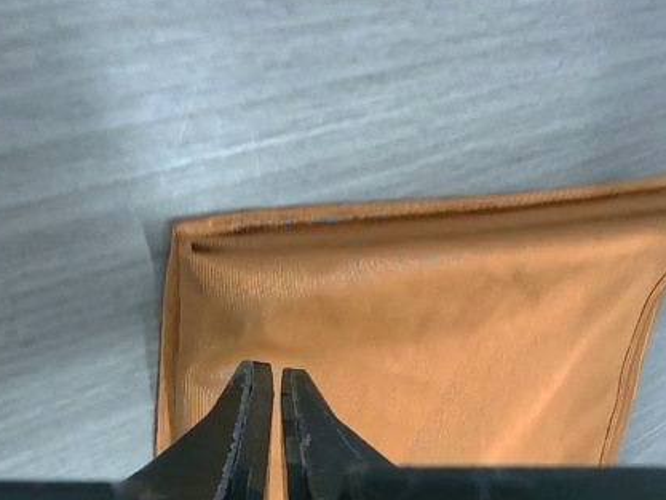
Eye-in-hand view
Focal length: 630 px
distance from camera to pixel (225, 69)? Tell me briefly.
That's 15.1 cm.

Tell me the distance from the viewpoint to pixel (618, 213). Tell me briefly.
I'd say 25.9 cm.

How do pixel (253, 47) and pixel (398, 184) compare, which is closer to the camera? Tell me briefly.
Pixel (253, 47), by the look of it.

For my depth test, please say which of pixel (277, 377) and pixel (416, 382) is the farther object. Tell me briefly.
Pixel (416, 382) is farther.

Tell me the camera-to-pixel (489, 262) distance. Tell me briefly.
It's roughly 21.7 cm from the lens.

